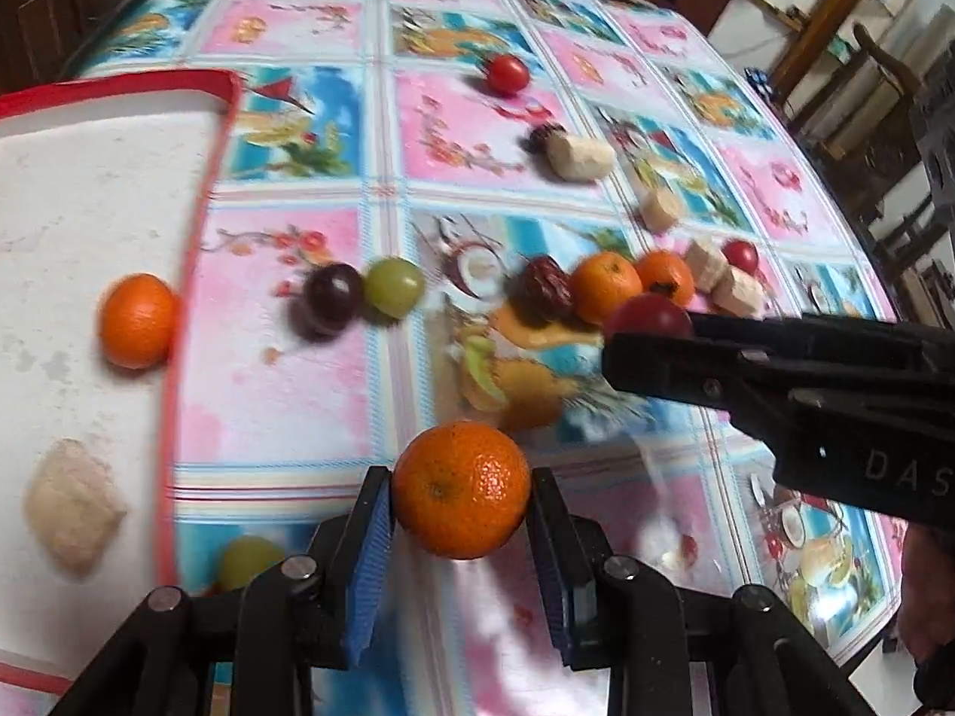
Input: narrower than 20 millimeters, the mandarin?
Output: No.
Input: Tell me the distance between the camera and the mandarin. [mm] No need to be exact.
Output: 102 millimeters.
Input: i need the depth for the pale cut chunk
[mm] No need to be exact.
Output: 97 millimeters.
